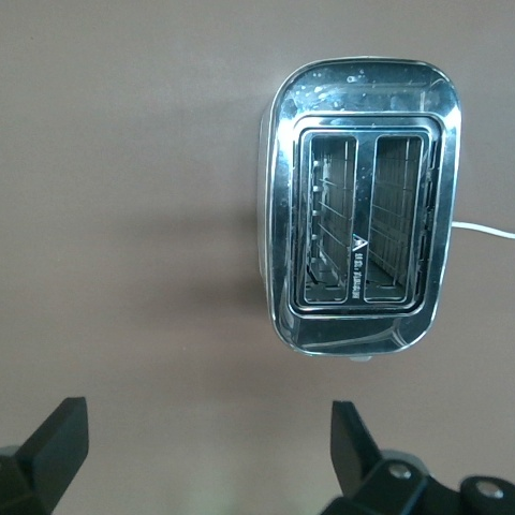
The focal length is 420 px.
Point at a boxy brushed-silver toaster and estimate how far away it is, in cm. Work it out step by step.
Pixel: (361, 133)
Edges: (347, 355), (364, 58)
Apparent size = √((364 - 347)² + (355 - 58)²) = 297 px
True size ≈ 24.7 cm
Depth = focal length · true size / apparent size = 420 · 24.7 / 297 = 34.9 cm
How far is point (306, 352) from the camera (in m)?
0.37
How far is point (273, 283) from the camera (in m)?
0.36
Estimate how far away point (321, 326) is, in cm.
36.5
